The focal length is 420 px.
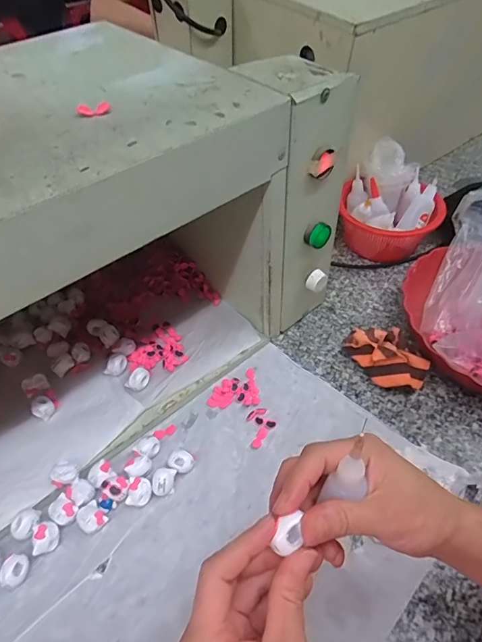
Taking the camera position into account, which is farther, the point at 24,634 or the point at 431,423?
the point at 431,423

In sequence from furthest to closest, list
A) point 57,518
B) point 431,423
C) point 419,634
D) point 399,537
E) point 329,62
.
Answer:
point 329,62
point 431,423
point 57,518
point 419,634
point 399,537

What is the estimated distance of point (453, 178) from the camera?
2.587ft

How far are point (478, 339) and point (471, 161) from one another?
1.639 ft

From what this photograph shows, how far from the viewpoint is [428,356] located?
47.7cm

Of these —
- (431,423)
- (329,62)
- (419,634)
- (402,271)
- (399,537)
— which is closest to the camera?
(399,537)

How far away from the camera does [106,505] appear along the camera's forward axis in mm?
400

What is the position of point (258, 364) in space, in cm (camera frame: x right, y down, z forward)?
(2.2, 5.4, 51.8)

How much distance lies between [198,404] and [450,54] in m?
0.83

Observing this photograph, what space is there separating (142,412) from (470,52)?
876 millimetres

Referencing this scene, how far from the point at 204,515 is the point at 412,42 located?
89.9 centimetres

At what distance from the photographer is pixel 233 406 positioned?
477mm

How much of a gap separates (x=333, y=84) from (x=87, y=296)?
38.5 cm

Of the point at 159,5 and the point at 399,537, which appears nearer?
the point at 399,537

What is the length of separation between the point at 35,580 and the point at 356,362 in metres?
0.39

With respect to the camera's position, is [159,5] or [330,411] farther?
[159,5]

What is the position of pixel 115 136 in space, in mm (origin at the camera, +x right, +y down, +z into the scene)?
(-85, -124, 290)

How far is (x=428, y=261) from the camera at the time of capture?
0.56 metres

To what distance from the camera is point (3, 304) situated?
0.26 metres

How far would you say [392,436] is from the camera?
1.470 feet

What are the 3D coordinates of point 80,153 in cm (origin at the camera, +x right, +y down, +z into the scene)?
(-10.3, -10.7, 27.5)

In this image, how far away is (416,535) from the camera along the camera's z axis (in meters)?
0.24

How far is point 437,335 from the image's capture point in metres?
0.51
